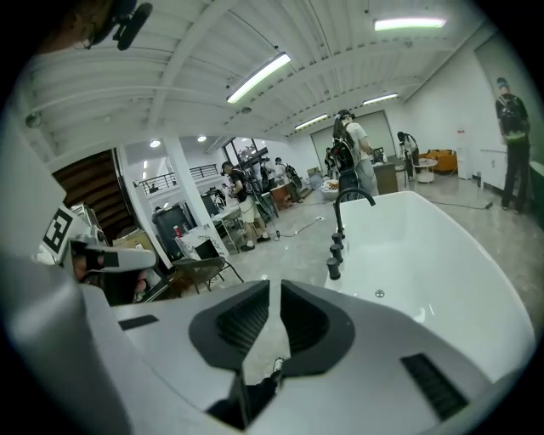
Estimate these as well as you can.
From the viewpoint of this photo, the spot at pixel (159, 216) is 5.8 feet away.
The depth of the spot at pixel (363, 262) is 3.1 feet.
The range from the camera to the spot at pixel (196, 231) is 5.3 feet.
